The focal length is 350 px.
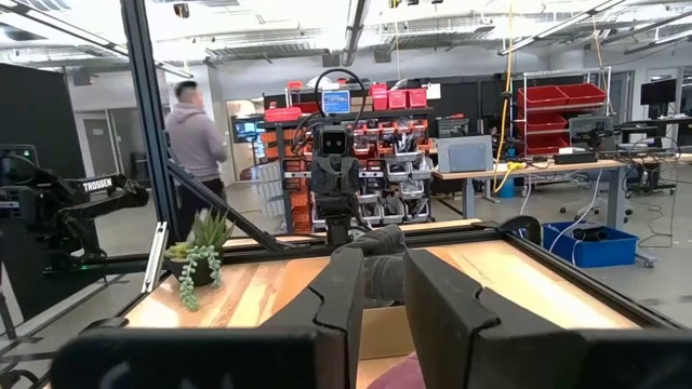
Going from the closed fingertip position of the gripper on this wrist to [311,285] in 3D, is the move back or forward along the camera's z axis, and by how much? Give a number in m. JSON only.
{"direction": "back", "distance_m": 0.032}

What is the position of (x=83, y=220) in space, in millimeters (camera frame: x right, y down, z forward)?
(-589, 52, 775)

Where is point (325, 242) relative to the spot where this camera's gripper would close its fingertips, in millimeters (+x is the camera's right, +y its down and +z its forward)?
(-60, 82, 677)

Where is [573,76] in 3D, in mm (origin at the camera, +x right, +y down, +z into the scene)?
(3132, -1687, 4827)

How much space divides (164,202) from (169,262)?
142 millimetres

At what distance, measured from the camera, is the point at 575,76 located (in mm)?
4835

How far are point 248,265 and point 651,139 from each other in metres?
5.21

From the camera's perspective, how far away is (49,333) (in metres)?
2.31

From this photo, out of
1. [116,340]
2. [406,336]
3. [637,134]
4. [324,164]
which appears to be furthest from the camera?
[637,134]

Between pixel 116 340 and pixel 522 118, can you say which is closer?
pixel 116 340

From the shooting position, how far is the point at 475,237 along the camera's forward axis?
0.77 metres

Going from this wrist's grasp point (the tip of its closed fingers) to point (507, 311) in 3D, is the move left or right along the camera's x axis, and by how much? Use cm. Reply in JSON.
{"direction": "right", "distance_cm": 1.9}

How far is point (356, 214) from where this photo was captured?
77.1 cm

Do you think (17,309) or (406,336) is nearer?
(406,336)

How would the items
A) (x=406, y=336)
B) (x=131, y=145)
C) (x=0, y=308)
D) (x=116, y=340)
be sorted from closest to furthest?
(x=116, y=340), (x=406, y=336), (x=0, y=308), (x=131, y=145)

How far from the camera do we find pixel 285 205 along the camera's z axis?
2930 millimetres

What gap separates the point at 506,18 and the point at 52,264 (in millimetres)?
5476

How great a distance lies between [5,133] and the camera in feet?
7.23

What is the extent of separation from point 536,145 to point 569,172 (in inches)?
86.95

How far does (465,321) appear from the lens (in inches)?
2.48

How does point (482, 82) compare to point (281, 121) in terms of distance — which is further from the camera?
point (482, 82)

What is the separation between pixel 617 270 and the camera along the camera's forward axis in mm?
2418

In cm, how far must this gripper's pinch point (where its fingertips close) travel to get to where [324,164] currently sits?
49.2

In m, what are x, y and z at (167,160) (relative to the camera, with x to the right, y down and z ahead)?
(-0.369, -0.076, 0.712)

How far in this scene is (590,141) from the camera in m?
2.98

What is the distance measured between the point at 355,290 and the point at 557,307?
1.713ft

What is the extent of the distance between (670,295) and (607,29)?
4248 mm
